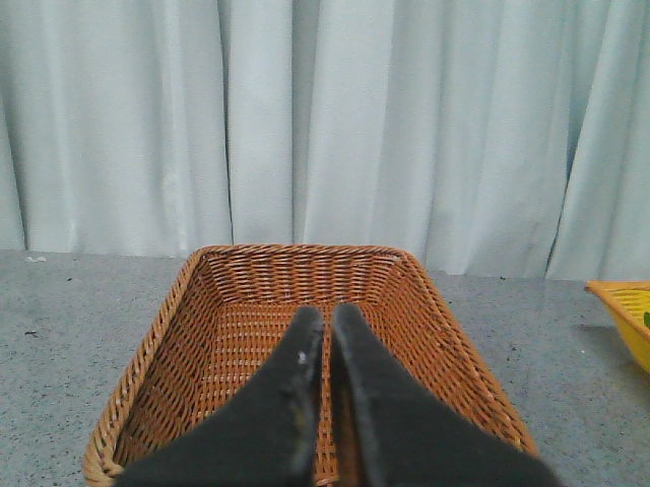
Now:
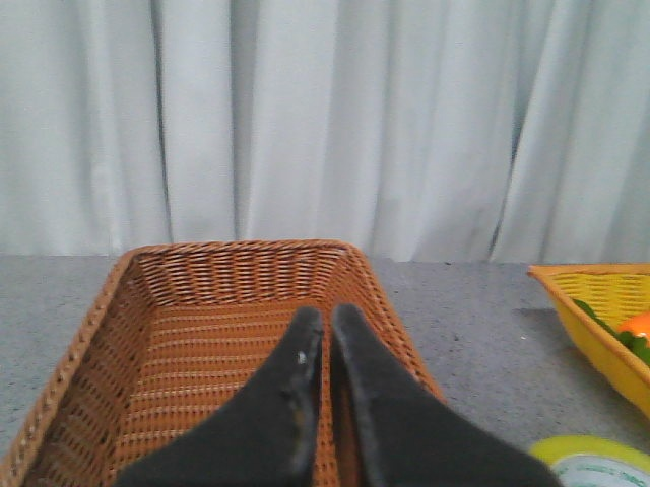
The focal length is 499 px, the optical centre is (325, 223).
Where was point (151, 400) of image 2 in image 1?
[221, 383]
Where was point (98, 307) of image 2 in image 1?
[174, 296]
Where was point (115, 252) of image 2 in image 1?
[182, 254]
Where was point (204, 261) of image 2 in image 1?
[266, 262]
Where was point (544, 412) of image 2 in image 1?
[606, 421]
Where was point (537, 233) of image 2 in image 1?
[596, 251]
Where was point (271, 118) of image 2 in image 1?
[332, 130]
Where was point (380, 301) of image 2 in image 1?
[436, 303]
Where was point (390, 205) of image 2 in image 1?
[444, 218]
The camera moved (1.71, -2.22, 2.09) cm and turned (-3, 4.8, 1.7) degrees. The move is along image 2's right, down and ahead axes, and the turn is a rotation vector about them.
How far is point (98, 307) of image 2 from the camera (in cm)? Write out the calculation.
Same point in image 1: (174, 296)
Lens distortion: small
Without the rotation = (174, 296) rotated by (3, -4.8, -1.7) degrees = (130, 276)
Parallax in x = 130 − 98 = 32 px
Pixels from centre = 130 − 325 = -195 px
Depth = (focal length × move right − pixels from centre × move ahead) ÷ parallax = (499 × 1.71 − (-195) × 2.09) ÷ 32 = (853.29 − (-407.55)) ÷ 32 = 1260.84 ÷ 32 = 39.4 cm
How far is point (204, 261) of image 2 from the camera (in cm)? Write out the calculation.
Same point in image 1: (266, 262)
Lens distortion: small
Without the rotation = (266, 262) rotated by (3, -4.8, -1.7) degrees = (224, 239)
Parallax in y = 239 − 261 = -22 px
Pixels from centre = 239 − 223 = 16 px
Depth = (focal length × move down − pixels from centre × move ahead) ÷ parallax = (499 × (-2.22) − 16 × 2.09) ÷ (-22) = (-1107.78 − 33.44) ÷ (-22) = -1141.22 ÷ (-22) = 51.9 cm
